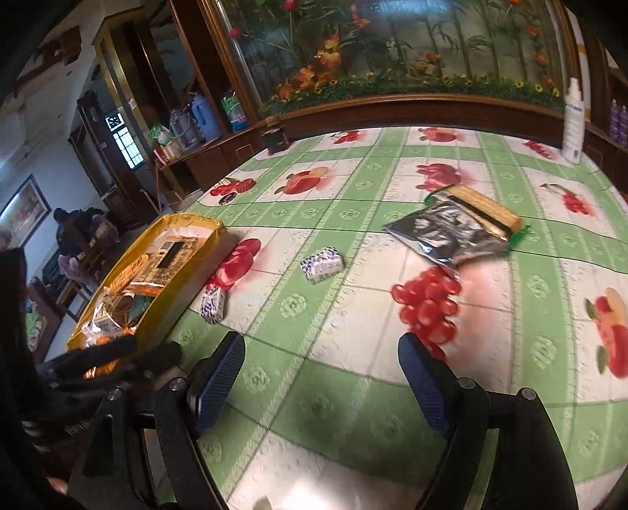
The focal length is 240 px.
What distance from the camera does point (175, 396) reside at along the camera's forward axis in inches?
2.54

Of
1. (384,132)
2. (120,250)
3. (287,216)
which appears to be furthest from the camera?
(120,250)

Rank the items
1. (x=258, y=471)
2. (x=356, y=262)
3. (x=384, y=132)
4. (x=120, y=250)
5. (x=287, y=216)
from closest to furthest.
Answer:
(x=258, y=471)
(x=356, y=262)
(x=287, y=216)
(x=384, y=132)
(x=120, y=250)

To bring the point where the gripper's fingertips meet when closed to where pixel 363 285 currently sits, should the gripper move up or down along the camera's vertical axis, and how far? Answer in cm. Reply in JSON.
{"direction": "up", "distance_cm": 2.5}

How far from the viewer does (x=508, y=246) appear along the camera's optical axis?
0.496ft

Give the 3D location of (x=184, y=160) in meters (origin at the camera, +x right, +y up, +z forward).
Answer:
(-0.977, 0.793, 1.412)

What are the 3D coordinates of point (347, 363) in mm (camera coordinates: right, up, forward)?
(18, -62, 151)

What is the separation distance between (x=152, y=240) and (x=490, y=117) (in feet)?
4.128

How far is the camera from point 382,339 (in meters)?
0.156

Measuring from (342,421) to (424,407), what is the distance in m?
0.068

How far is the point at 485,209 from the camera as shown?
183 mm

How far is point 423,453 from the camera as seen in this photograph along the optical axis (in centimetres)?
9.7

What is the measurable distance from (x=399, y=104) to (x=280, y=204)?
943mm

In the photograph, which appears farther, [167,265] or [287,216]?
[287,216]

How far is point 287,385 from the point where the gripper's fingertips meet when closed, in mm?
54

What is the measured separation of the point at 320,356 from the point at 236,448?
91 mm

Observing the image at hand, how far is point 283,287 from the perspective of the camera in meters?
0.216

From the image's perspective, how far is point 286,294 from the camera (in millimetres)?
210

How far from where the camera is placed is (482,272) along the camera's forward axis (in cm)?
16.4

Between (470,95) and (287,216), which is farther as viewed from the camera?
(470,95)

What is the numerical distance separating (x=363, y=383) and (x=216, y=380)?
0.308 feet

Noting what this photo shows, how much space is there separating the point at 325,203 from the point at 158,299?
0.729 ft

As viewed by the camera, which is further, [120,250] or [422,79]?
[120,250]

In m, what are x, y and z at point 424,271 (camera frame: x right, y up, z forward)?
(0.084, -0.001, 0.183)

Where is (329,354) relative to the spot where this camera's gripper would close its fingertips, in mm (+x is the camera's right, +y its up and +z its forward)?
(5, -22, 31)

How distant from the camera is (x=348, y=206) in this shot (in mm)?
276

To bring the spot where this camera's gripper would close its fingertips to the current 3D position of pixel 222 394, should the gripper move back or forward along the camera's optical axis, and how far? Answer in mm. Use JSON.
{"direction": "back", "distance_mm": 47}
